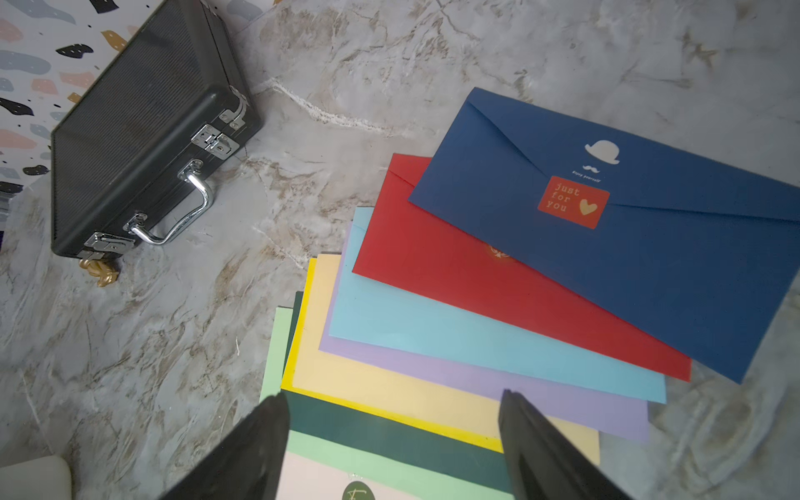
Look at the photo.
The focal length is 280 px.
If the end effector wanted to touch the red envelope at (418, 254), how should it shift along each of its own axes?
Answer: 18 millimeters to the right, then 20 millimeters down, then 142 millimeters forward.
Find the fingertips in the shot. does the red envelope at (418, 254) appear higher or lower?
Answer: Higher.
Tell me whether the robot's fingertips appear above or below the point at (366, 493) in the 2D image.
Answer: Above.
